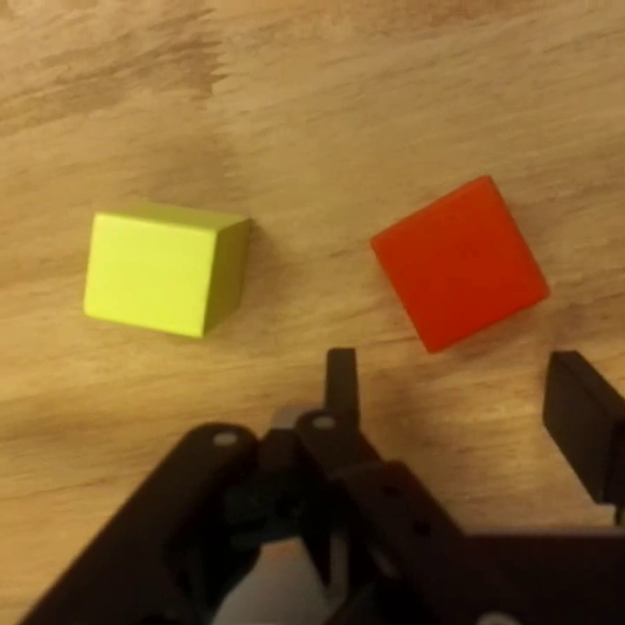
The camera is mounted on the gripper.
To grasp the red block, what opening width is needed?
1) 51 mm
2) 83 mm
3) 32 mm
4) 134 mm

3) 32 mm

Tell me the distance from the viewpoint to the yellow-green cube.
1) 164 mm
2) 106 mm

1) 164 mm

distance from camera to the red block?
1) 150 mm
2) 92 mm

1) 150 mm

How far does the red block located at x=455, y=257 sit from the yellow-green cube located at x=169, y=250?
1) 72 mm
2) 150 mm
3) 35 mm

1) 72 mm

